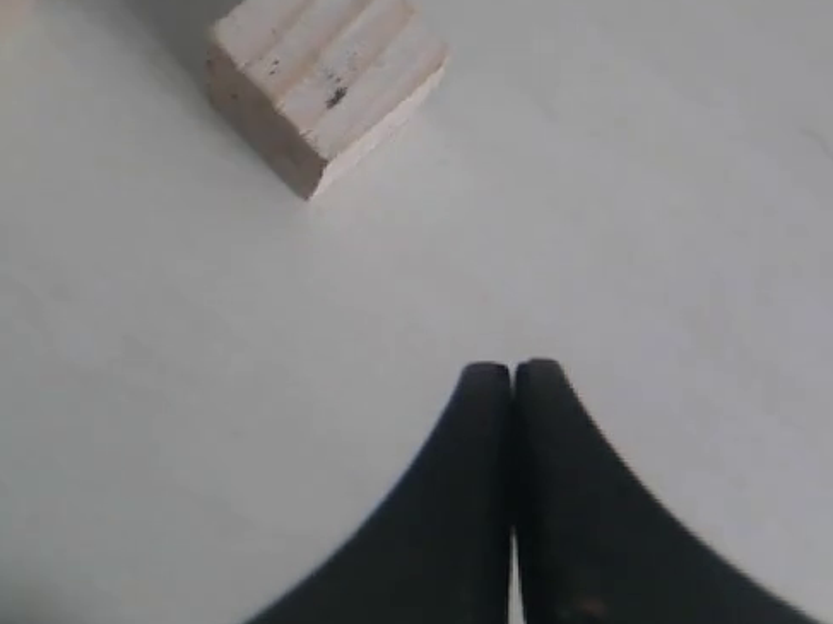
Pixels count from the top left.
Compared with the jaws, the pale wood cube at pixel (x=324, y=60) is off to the left.
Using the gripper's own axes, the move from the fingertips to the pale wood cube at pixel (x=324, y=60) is 4.9 cm to the left, 2.6 cm up and 12.8 cm forward.
